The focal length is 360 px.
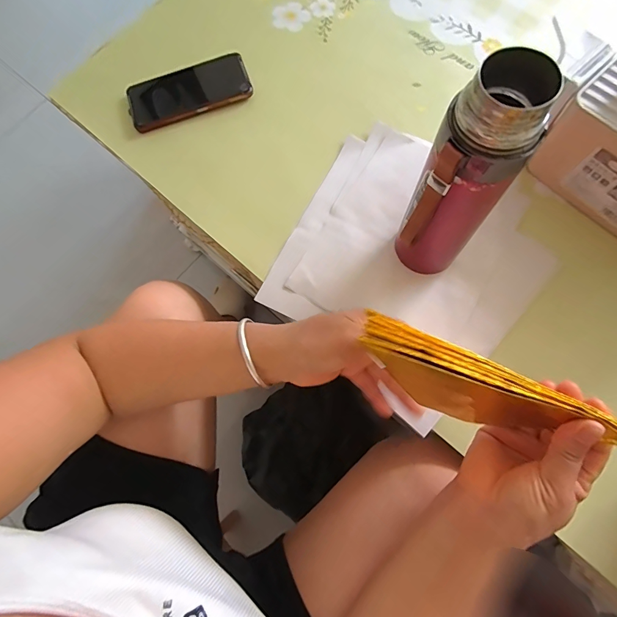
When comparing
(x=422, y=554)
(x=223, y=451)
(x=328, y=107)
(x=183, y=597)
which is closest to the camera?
(x=183, y=597)

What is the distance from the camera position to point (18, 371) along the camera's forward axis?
0.921ft

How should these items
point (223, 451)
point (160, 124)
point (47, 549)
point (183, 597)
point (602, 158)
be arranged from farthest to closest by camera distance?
point (223, 451)
point (160, 124)
point (602, 158)
point (183, 597)
point (47, 549)

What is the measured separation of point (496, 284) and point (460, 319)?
2.30 inches

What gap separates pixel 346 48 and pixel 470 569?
624 millimetres

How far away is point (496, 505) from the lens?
259mm

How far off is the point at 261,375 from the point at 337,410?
1.392ft

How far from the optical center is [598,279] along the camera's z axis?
1.281 ft

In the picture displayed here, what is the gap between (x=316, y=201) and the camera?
0.441 metres

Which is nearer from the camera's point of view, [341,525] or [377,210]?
[341,525]

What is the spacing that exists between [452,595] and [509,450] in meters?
0.114

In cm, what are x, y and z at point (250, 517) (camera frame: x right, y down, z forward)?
(-12.7, 45.9, 79.4)

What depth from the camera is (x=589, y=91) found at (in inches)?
13.75

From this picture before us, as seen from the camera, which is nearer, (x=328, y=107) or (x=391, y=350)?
(x=391, y=350)

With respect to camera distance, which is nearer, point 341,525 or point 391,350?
point 391,350

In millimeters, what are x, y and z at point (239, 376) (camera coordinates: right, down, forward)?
(-62, 61, 326)

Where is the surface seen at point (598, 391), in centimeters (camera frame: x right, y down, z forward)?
(29.7, 8.5, 37.0)

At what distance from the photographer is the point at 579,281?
1.286ft

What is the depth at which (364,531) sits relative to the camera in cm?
36.2

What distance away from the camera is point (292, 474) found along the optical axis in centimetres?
66.9

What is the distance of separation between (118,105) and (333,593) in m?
0.643

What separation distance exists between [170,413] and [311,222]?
0.279 metres

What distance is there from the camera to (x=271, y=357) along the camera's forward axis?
0.981ft
